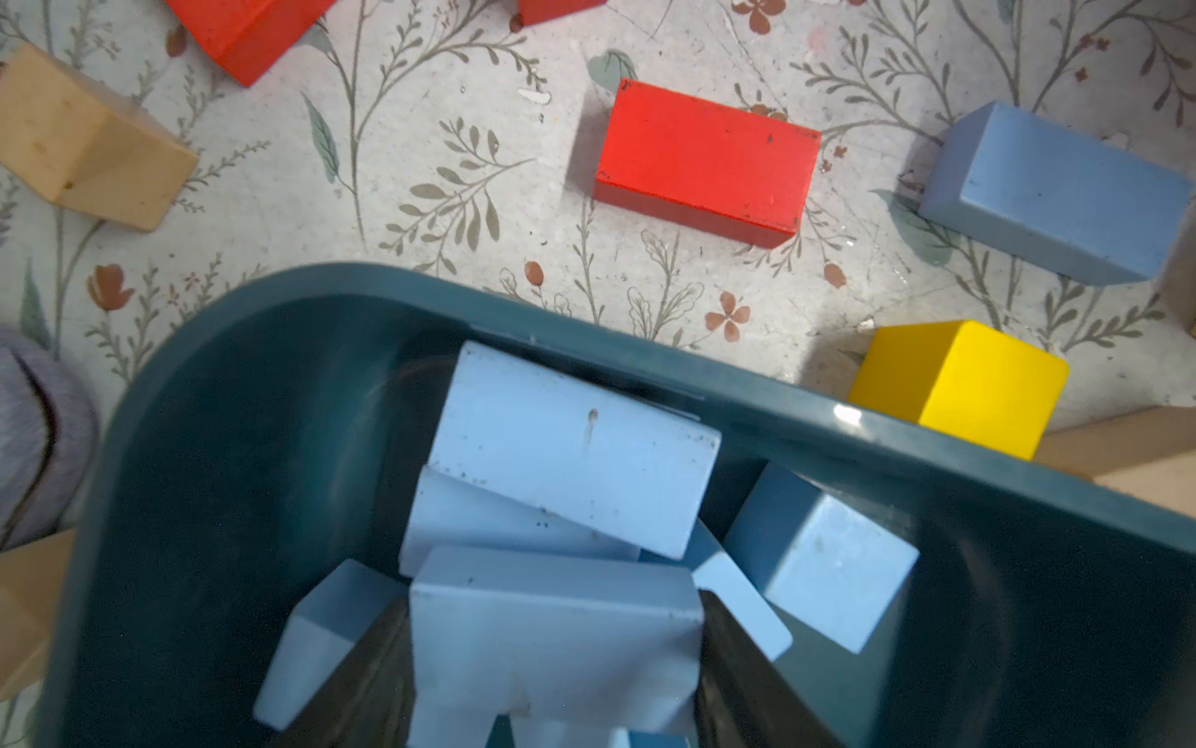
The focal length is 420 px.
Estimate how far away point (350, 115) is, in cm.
12.7
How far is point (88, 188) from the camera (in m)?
0.105
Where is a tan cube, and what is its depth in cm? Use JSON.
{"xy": [85, 146], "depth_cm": 10.1}
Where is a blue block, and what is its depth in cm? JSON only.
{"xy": [1065, 201], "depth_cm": 11.7}
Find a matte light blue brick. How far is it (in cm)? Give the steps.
Pixel: (824, 562)
Endpoints: (782, 609), (846, 505)
Span in pixels = √((846 − 782)² + (609 − 505)²) = 122 px
Actual span ≈ 2.9 cm
Depth = focal length × actual span / span in pixels = 420 × 2.9 / 122 = 10.0 cm
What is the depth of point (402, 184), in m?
0.128
